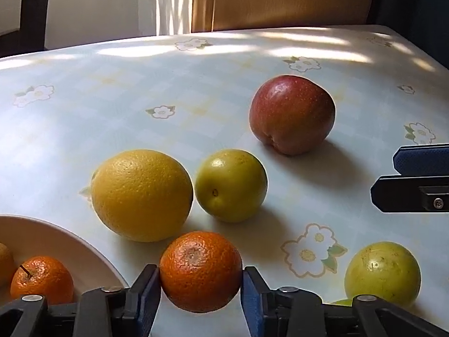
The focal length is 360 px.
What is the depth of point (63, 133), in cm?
29.7
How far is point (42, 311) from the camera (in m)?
0.087
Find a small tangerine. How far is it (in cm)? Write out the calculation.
Location: (200, 271)
Edges: (197, 313), (203, 231)
Size in pixels = √((203 - 197)² + (313 - 231)²) = 82 px
True size ≈ 3.5 cm
Depth = focal length × true size / size in pixels = 360 × 3.5 / 82 = 15.4 cm
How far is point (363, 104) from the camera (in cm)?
35.3
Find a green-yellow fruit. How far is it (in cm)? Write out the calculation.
Location: (231, 185)
Edges: (209, 214), (253, 155)
Size in pixels = √((253 - 209)² + (214 - 155)²) = 74 px
True size ≈ 4.6 cm
Depth = focal length × true size / size in pixels = 360 × 4.6 / 74 = 22.4 cm
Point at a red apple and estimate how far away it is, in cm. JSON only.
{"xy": [291, 115], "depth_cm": 25.7}
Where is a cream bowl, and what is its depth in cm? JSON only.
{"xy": [89, 262], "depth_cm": 19.0}
